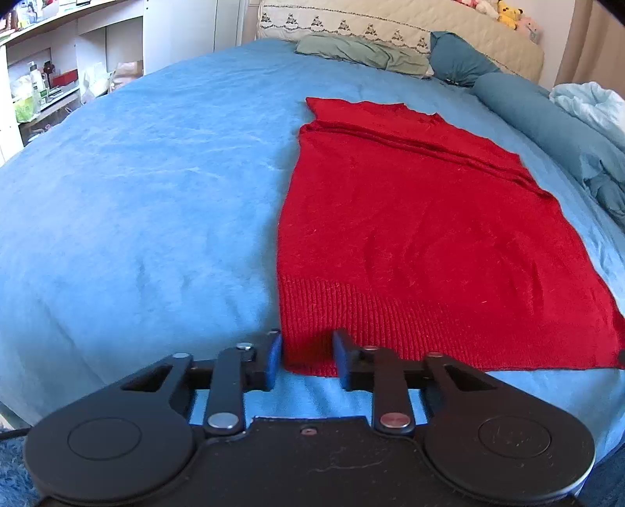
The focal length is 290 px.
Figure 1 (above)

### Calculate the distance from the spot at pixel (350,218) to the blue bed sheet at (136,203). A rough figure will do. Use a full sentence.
As the crow flies, the spot at pixel (350,218) to the blue bed sheet at (136,203) is 18 cm.

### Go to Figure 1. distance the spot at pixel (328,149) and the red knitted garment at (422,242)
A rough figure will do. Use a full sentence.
The vector from the spot at pixel (328,149) to the red knitted garment at (422,242) has a length of 17 cm.

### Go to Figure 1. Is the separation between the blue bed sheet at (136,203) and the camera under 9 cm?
no

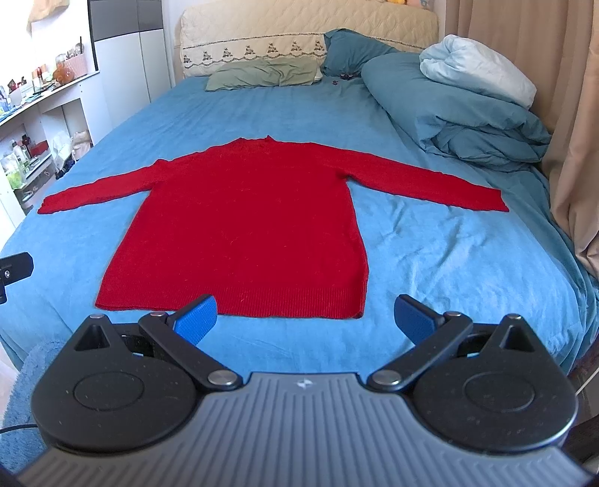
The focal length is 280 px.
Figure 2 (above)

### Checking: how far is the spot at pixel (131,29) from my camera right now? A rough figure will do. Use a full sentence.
The camera sees the spot at pixel (131,29) at a depth of 112 cm.

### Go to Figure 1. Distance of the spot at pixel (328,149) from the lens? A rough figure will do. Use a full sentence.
The distance between the lens and the spot at pixel (328,149) is 33 cm.

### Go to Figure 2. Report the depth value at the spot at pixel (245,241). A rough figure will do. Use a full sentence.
The z-distance from the camera to the spot at pixel (245,241) is 48 cm.

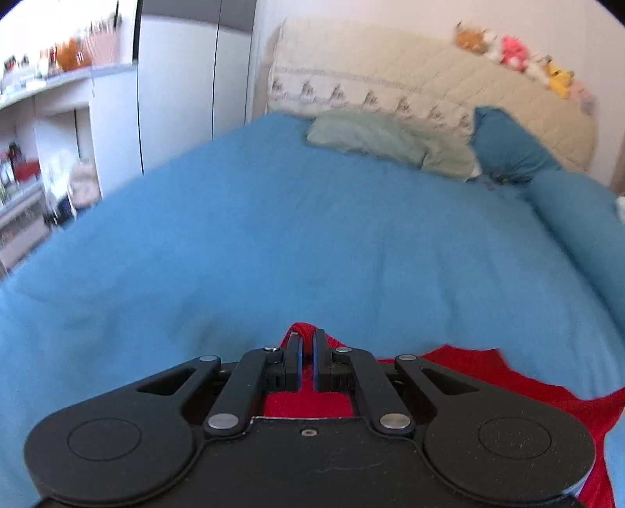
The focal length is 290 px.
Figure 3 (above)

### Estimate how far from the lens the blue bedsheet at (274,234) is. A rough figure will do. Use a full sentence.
The estimated depth of the blue bedsheet at (274,234) from the camera is 48 cm.

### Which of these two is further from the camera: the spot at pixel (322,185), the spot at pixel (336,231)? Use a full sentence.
Between the spot at pixel (336,231) and the spot at pixel (322,185), the one that lies farther from the camera is the spot at pixel (322,185).

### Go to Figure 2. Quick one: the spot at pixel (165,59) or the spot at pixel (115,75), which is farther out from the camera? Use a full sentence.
In terms of distance to the camera, between the spot at pixel (115,75) and the spot at pixel (165,59) the larger belongs to the spot at pixel (165,59).

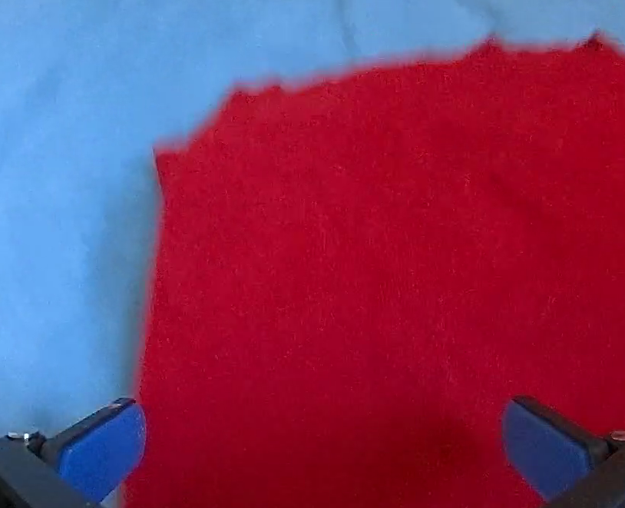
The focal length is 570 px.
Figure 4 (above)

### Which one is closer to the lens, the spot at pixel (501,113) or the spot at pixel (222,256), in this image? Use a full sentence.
Comparing the spot at pixel (501,113) with the spot at pixel (222,256), the nearer to the camera is the spot at pixel (222,256).

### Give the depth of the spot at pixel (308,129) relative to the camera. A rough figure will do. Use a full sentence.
The z-distance from the camera to the spot at pixel (308,129) is 28 cm.

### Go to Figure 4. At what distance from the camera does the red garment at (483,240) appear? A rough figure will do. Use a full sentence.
Along the camera's viewing axis, the red garment at (483,240) is 21 cm out.

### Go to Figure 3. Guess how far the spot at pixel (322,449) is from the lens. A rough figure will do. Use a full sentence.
In camera coordinates, the spot at pixel (322,449) has a depth of 5 cm.

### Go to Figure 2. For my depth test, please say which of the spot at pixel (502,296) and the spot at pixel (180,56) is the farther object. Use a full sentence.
Between the spot at pixel (502,296) and the spot at pixel (180,56), the object deeper in the scene is the spot at pixel (180,56).

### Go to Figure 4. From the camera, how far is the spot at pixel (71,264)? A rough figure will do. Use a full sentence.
The spot at pixel (71,264) appears at a camera distance of 23 cm.

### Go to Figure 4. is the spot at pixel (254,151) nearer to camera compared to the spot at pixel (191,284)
no

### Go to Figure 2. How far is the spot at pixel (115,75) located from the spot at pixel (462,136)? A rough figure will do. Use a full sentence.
The actual distance between the spot at pixel (115,75) and the spot at pixel (462,136) is close to 170 cm.

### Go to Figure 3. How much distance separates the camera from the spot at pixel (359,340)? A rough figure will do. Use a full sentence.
In camera coordinates, the spot at pixel (359,340) has a depth of 33 cm.

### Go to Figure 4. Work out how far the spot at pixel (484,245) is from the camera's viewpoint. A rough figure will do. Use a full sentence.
Seen from the camera, the spot at pixel (484,245) lies at a depth of 21 cm.

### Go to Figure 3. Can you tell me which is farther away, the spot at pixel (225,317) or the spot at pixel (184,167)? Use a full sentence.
Comparing how far the spot at pixel (225,317) and the spot at pixel (184,167) are from the camera, the farther is the spot at pixel (184,167).

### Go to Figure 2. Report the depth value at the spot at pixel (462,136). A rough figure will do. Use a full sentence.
The spot at pixel (462,136) sits 70 cm from the camera.

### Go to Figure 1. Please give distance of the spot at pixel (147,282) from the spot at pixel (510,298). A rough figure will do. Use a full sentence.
The actual distance between the spot at pixel (147,282) and the spot at pixel (510,298) is close to 27 cm.

